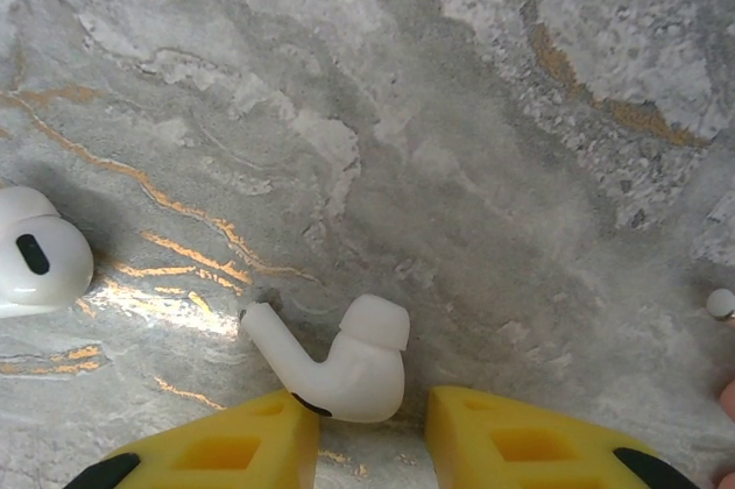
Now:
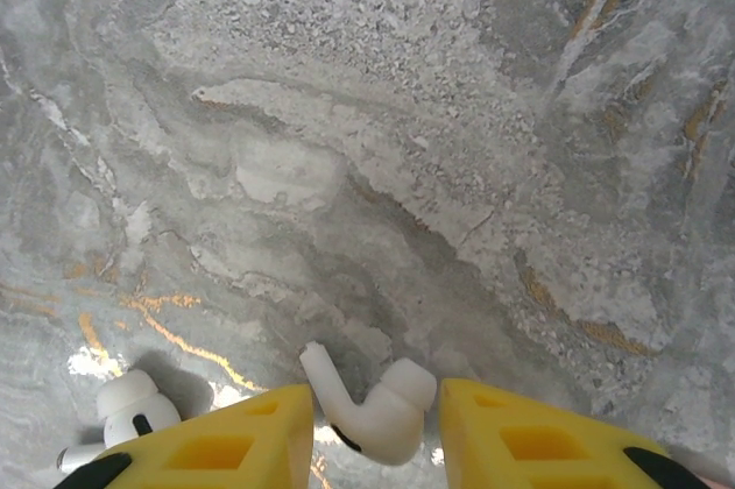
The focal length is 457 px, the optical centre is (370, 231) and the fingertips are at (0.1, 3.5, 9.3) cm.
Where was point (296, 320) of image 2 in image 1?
[231, 114]
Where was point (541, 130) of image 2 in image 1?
out of view
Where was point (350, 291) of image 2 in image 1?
[299, 69]
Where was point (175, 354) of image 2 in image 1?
[78, 170]
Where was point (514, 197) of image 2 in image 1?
out of view
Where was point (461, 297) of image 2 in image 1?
[449, 72]
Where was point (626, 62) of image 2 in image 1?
out of view
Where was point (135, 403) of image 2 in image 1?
[21, 222]
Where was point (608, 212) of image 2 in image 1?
out of view
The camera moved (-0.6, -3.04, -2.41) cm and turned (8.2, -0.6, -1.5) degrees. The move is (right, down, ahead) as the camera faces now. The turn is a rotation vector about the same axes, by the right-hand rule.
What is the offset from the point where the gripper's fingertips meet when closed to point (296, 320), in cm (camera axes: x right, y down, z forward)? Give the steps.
Same point in image 1: (231, 114)
Lens distortion: small
Without the rotation = (231, 114) rotated by (-8.2, 0.6, 1.5) degrees = (242, 179)
Parallax in y = 179 - 320 = -141 px
Pixels from centre = 179 - 231 = -52 px
Depth = (focal length * move down - pixels from centre * move ahead) / parallax = (457 * (-3.04) - (-52) * (-2.41)) / (-141) = (-1389.28 - 125.32) / (-141) = -1514.6 / (-141) = 10.7 cm
Right of the camera = (x - centre x) * depth / focal length = (296 - 370) * 10.7 / 457 = -1.7 cm
Down from the camera = (y - centre y) * depth / focal length = (320 - 231) * 10.7 / 457 = 2.1 cm
From the fingertips = (right, down, depth) - fingertips = (-1.7, 2.1, 10.7) - (0.1, 3.5, 9.3) = (-1.8, -1.4, 1.4) cm
Would closing now pinch that exact spot? no
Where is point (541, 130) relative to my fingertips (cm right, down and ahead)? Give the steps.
Same point in image 1: out of view, so can't triangulate
Estimated depth ~ 9.9 cm
Right of the camera = (x - centre x) * depth / focal length = (541 - 370) * 9.9 / 457 = 3.7 cm
Down from the camera = (y - centre y) * depth / focal length = (130 - 231) * 9.9 / 457 = -2.2 cm
From the fingertips = (right, down, depth) - fingertips = (3.7, -2.2, 9.9) - (0.1, 3.5, 9.3) = (3.6, -5.7, 0.6) cm
Would closing now pinch that exact spot? no
